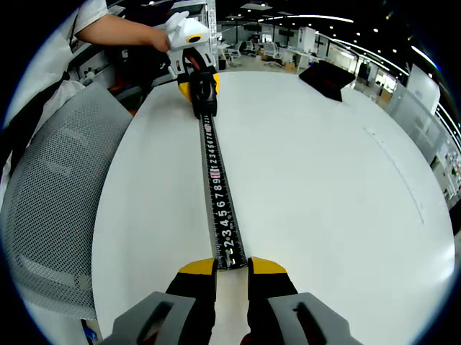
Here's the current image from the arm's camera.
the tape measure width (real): 2.6 cm.
